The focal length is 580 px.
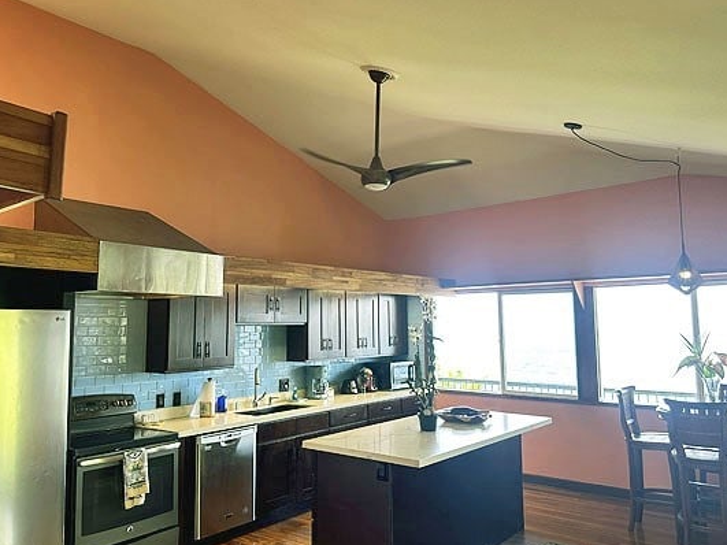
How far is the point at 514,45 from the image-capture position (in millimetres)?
2565

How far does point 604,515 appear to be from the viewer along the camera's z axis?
491 cm

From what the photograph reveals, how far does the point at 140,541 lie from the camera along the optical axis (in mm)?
3798

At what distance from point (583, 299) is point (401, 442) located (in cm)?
309

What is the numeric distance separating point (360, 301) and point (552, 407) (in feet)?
7.31

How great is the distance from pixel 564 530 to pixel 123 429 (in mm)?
3448

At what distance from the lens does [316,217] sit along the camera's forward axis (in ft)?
20.7

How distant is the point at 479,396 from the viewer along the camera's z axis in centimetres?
646

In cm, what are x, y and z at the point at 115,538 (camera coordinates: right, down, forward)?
(-158, 169, 368)

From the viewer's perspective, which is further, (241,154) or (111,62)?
(241,154)

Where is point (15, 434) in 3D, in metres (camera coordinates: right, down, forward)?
(-1.96, 0.91, 3.24)

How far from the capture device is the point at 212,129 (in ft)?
17.2

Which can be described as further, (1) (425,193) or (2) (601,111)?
(1) (425,193)

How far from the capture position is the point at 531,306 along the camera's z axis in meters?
6.25

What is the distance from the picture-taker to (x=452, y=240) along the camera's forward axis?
6645 mm

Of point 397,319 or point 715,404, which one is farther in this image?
point 397,319

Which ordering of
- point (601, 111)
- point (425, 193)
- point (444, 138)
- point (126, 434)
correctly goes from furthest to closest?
point (425, 193) > point (444, 138) > point (126, 434) > point (601, 111)

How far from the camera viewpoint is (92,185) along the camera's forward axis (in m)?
4.31

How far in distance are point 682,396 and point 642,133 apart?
2824 millimetres

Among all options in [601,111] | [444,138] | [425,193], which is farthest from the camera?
[425,193]

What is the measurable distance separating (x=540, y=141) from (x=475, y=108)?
1.12m

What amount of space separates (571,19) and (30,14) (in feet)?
12.3

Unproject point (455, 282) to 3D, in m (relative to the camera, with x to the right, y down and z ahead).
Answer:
(1.05, 0.12, 6.62)
